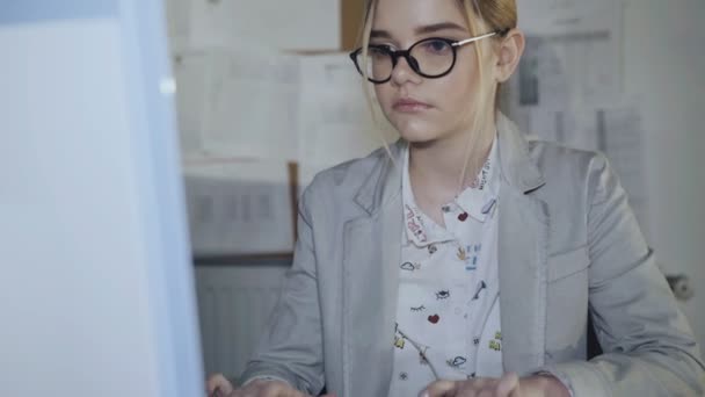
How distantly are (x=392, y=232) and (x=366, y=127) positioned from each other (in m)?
0.84

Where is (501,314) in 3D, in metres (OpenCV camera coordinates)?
(0.23, 0.17, 1.09)

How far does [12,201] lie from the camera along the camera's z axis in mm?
350

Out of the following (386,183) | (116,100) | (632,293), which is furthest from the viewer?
(386,183)

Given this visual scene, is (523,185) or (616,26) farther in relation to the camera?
(616,26)

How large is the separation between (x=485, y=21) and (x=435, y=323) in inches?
18.5

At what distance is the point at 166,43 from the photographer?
0.32m

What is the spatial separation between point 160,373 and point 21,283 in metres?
0.09

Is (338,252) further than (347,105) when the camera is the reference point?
No

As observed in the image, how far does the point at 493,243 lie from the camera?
3.77ft

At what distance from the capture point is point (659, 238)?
1.87 meters

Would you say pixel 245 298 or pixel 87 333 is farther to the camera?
pixel 245 298

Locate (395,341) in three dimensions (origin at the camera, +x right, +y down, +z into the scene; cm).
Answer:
(7, 23, 116)

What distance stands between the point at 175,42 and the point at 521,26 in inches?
37.3

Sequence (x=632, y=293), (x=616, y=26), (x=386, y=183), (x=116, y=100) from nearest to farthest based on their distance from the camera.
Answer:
(x=116, y=100) < (x=632, y=293) < (x=386, y=183) < (x=616, y=26)

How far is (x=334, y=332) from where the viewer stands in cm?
117

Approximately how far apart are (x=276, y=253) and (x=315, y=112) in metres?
0.42

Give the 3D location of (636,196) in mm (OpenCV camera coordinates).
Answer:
(738, -5, 1873)

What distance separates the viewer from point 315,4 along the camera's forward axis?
1.98 meters

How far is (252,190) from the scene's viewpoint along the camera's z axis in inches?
81.4

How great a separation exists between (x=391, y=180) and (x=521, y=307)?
302 millimetres

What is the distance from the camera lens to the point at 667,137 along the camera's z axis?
6.07 ft

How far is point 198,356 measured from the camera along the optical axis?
34 centimetres
